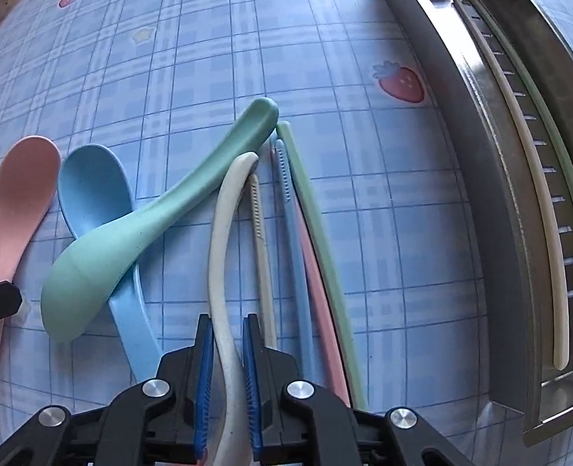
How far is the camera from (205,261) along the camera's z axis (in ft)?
0.467

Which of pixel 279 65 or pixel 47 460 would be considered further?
pixel 279 65

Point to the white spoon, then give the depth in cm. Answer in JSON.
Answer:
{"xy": [217, 256], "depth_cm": 12.7}

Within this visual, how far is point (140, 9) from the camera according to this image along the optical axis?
0.195 m

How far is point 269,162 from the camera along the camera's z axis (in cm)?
15.2

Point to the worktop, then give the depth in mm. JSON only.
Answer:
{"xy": [173, 9], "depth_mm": 190}

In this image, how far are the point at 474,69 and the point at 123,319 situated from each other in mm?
221

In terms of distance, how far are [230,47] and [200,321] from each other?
152 mm

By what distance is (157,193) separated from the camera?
0.153 meters

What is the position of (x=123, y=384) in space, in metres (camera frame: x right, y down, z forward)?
(-0.071, 0.069, 0.130)

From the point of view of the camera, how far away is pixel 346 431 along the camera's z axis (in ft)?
0.218

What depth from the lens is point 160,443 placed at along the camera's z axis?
0.060 m

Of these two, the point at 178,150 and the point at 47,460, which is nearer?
the point at 47,460

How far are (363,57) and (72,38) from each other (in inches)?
8.61

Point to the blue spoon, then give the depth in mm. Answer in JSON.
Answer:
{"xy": [102, 196], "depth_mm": 142}

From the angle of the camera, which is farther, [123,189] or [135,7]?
[135,7]

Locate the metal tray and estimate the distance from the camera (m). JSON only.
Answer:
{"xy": [437, 53], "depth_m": 0.131}

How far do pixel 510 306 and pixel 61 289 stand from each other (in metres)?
0.174

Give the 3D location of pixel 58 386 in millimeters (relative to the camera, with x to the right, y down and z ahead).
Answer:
(-112, 80, 130)

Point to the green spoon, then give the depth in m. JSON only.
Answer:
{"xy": [140, 229], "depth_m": 0.129}

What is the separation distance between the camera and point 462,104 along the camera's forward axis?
0.123m

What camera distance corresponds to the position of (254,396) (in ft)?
0.265
